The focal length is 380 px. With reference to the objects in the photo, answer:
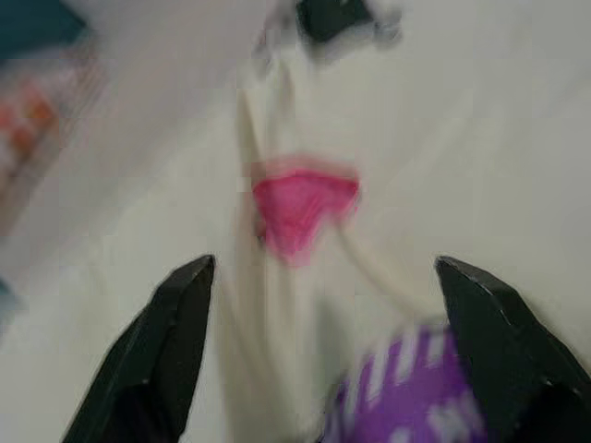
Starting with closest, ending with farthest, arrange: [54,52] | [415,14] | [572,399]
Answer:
[572,399], [415,14], [54,52]

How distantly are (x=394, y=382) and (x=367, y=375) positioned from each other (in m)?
0.010

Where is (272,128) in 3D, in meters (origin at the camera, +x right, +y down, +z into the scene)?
(-0.016, -0.063, 0.266)

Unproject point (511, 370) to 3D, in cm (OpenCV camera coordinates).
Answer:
(4.3, 3.1, 7.4)

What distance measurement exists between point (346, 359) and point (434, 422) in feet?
0.143

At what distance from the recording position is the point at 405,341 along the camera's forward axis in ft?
0.384

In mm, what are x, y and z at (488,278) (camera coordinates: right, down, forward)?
(47, 15, 90)

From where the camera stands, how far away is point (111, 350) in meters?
0.075

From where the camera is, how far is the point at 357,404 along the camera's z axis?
0.386 feet

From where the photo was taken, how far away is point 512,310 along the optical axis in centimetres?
7.8

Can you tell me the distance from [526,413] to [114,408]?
0.241 ft

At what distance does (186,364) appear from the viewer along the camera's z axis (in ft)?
0.264

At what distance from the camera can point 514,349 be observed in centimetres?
7.3

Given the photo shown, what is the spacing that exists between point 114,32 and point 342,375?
1005 millimetres

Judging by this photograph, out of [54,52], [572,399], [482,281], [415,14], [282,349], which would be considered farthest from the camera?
[54,52]

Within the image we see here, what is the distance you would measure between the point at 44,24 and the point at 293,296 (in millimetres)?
998

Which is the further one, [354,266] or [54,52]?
[54,52]

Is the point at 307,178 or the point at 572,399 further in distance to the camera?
the point at 307,178

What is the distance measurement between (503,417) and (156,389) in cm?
6.8

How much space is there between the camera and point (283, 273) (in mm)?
183

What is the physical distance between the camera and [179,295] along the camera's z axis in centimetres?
8.3

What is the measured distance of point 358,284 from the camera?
154 mm

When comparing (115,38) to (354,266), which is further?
(115,38)
